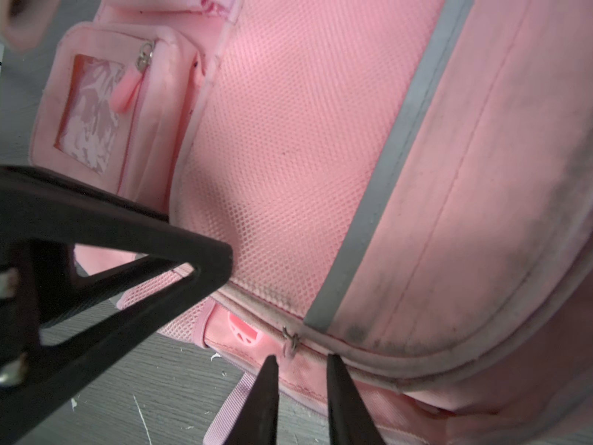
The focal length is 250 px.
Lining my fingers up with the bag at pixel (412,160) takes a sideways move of 3.9 cm to the right.
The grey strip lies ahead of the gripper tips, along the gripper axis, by 1.2 cm.
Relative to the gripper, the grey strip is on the right.
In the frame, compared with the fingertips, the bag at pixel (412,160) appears higher.
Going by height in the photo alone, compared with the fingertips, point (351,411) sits lower.
